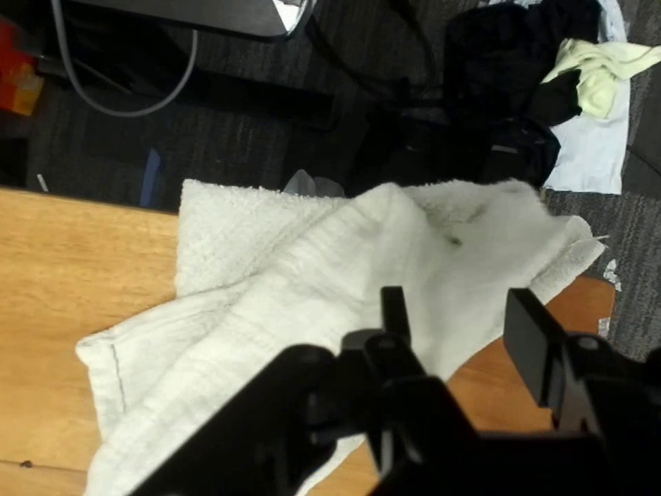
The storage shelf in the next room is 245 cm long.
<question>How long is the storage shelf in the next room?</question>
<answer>The storage shelf is 245 cm long.</answer>
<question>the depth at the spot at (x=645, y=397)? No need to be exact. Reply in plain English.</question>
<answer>About 0.1 m from the camera.</answer>
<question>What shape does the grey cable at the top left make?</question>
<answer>It hangs in a U-shaped curve.</answer>
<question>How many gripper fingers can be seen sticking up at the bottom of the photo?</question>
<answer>Two fingers.</answer>
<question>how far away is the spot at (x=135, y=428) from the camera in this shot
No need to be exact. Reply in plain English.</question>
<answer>Somewhere near 0.3 m.</answer>
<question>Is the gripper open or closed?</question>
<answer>The gripper is open, with a gap between its fingers.</answer>
